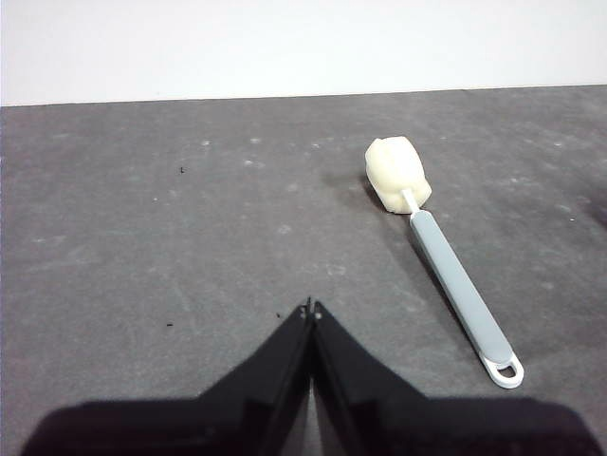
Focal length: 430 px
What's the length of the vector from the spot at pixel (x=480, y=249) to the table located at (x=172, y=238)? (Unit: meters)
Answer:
0.265 m
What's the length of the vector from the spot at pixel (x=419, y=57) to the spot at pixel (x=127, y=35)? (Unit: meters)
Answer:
0.460 m
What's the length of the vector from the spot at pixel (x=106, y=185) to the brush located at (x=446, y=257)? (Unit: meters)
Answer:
0.340 m
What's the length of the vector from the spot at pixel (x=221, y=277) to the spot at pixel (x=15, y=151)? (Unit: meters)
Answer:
0.353 m
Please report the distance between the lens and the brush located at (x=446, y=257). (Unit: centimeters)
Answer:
32.7 cm
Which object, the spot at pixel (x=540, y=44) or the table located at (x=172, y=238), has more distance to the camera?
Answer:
the spot at pixel (x=540, y=44)
